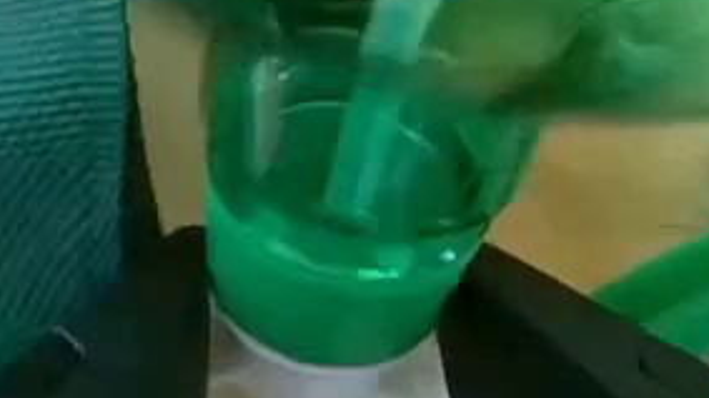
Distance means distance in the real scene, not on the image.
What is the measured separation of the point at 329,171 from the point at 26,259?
0.038 metres

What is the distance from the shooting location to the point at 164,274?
0.289ft

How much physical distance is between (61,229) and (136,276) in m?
0.014

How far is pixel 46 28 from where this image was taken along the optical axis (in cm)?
9.3

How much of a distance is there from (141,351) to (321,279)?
0.068 feet

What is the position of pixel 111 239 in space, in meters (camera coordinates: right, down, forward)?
(-0.029, 0.005, 0.095)

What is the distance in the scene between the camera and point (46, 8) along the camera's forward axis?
9.3 centimetres

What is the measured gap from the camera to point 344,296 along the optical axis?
0.085 metres

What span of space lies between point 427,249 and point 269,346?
2.3 cm

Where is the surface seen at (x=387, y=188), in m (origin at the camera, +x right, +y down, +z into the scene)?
(0.003, -0.001, 0.084)

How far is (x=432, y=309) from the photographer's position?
0.301 feet

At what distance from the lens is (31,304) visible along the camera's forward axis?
0.093m

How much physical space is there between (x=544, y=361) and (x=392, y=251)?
0.018 m

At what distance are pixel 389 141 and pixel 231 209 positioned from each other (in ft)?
0.058

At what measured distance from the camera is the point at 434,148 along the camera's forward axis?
0.085m

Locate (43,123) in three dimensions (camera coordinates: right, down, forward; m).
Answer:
(-0.037, -0.009, 0.093)

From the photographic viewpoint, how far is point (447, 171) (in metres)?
0.086

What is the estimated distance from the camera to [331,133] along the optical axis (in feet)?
0.274
